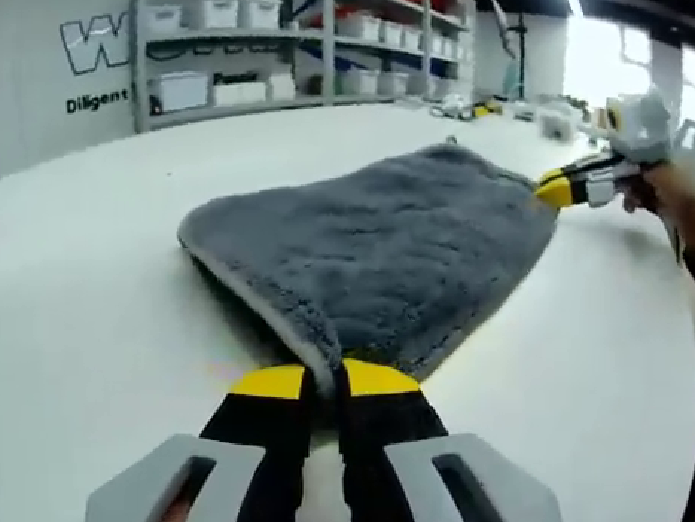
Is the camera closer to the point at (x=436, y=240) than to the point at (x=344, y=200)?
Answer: yep
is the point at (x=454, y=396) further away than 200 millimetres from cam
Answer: nope
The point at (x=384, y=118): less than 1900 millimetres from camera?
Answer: yep
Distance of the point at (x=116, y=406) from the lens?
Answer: ~108 millimetres
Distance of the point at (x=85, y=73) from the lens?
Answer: ~1531 millimetres
